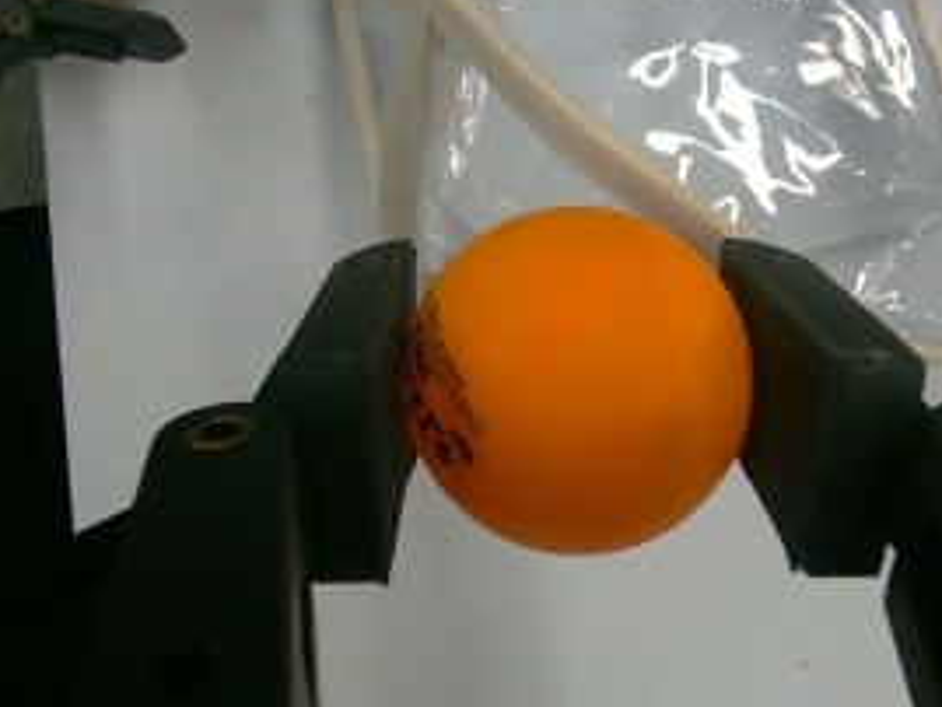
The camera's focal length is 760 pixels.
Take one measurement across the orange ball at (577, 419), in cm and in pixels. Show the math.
Actual size ≈ 4.3 cm
Edges: (577, 208), (577, 551)
Size in pixels = 551 - 208 = 343 px
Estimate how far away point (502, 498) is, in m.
0.09
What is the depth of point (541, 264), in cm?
9.1
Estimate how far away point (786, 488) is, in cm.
8.6
